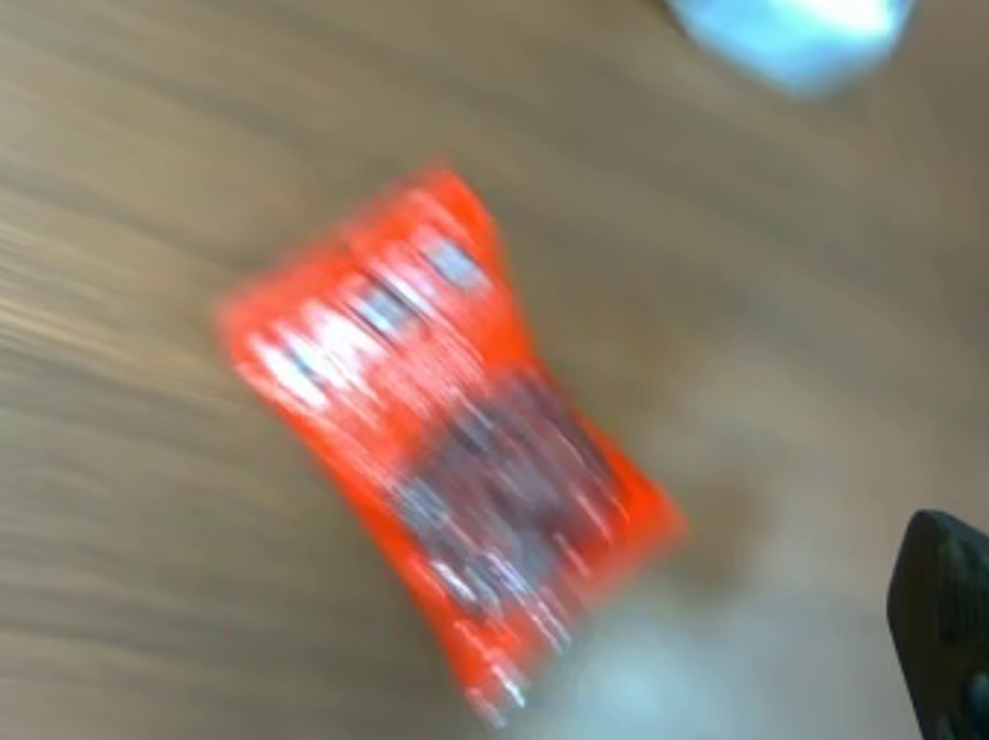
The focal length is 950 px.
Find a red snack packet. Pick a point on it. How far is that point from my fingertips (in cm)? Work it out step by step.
Where the fingertips would meet: at (412, 566), depth ≈ 9.5 cm
Red snack packet: at (375, 334), depth ≈ 33.9 cm
Forward = object depth - fingertip depth = 33.9 - 9.5 = 24.4 cm
Right of the fingertips ≈ -1.5 cm
Down from the fingertips ≈ 0.3 cm
Total distance = √(forward² + right² + down²) = √(24.4² + (-1.5)² + 0.3²) = 24.4 cm
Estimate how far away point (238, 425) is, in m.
0.328
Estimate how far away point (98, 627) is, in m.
0.297
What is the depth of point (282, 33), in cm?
35.9
